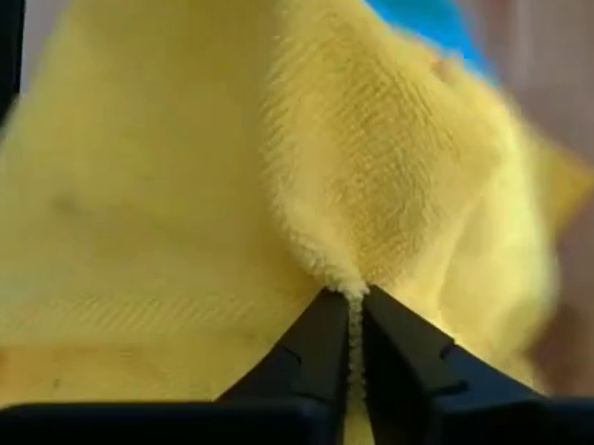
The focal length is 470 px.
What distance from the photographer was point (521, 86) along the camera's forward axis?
200mm

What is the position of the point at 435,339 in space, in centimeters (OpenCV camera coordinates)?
(2.3, 1.9, 7.6)

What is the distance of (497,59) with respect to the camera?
7.94 inches

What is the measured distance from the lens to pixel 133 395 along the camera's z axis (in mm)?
124

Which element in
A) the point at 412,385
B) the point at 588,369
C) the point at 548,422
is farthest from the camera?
the point at 588,369

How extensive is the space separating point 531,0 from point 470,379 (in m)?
0.20

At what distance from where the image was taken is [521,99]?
7.85 inches

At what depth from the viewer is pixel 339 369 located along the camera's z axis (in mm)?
70

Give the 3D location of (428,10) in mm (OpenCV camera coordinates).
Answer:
(52, -83, 182)

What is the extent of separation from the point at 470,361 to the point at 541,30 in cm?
18.6

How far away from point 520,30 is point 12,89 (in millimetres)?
233

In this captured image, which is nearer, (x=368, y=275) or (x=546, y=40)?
(x=368, y=275)

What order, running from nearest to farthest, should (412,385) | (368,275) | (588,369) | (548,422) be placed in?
(548,422), (412,385), (368,275), (588,369)

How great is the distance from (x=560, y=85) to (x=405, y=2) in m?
0.08

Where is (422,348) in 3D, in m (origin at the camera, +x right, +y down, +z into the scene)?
(0.020, 0.020, 0.073)

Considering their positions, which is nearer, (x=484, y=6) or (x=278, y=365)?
(x=278, y=365)

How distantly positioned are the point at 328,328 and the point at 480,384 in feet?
0.09

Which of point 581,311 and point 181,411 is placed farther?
point 581,311

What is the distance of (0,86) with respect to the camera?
222mm

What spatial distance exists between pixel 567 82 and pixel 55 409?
0.22 metres

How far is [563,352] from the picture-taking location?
192 mm

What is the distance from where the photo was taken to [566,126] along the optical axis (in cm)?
19.6

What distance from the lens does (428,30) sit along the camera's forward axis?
0.18 meters
